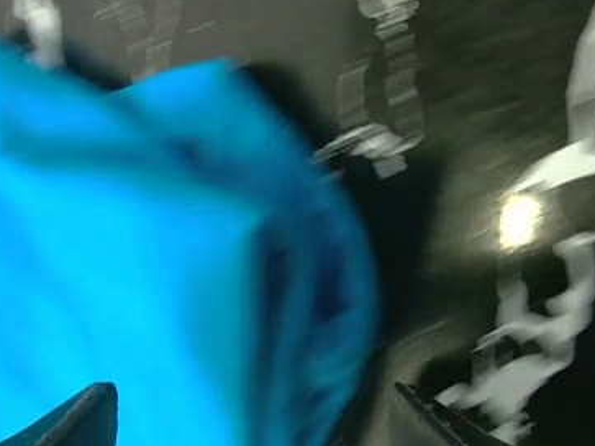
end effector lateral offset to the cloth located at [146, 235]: left by 24mm
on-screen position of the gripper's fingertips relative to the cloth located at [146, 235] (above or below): below
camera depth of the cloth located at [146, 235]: 153mm
